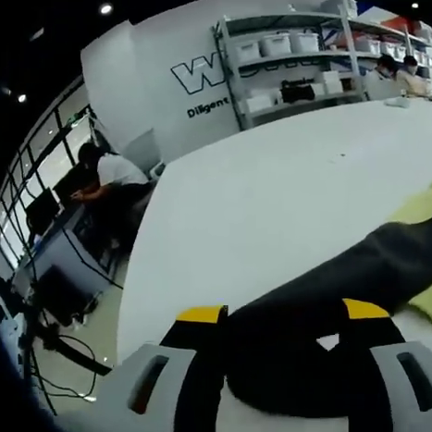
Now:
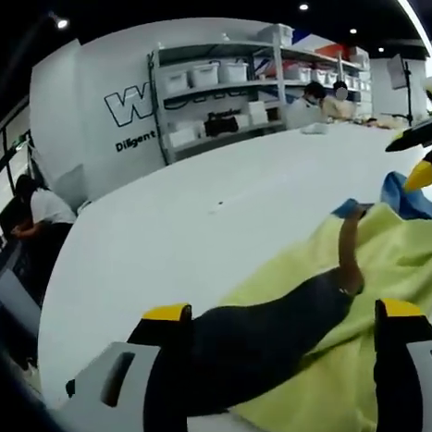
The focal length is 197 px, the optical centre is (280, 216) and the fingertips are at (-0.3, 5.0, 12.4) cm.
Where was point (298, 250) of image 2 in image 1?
[424, 194]
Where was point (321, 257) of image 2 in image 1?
out of view
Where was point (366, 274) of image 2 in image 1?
out of view
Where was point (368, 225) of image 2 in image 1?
out of view
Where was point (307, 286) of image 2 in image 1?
out of view
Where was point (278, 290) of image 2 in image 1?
[425, 215]
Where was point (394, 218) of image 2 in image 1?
out of view
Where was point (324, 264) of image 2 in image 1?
out of view
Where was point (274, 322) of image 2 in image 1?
[427, 234]
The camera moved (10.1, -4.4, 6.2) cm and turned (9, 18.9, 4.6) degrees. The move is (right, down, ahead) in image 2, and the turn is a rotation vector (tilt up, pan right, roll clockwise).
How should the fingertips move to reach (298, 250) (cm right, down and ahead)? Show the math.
Match in image 1: (424, 194)
Lens distortion: too large to triangulate
Depth ≈ 21.9 cm
Right of the camera = (x − centre x) × depth / focal length = (298 − 280) × 21.9 / 197 = 2.0 cm
Down from the camera = (y − centre y) × depth / focal length = (250 − 216) × 21.9 / 197 = 3.8 cm
From the fingertips = (right, down, depth) − fingertips = (2.0, 3.8, 21.9) − (-0.3, 5.0, 12.4) = (2.3, -1.2, 9.5) cm
Between the fingers? no
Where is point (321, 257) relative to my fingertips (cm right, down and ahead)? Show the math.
Match in image 1: out of view, so can't triangulate
Depth ≈ 19.9 cm
Right of the camera ≈ 4.3 cm
Down from the camera ≈ 4.3 cm
From the fingertips = (right, down, depth) − fingertips = (4.3, 4.3, 19.9) − (-0.3, 5.0, 12.4) = (4.6, -0.7, 7.5) cm
Between the fingers? no
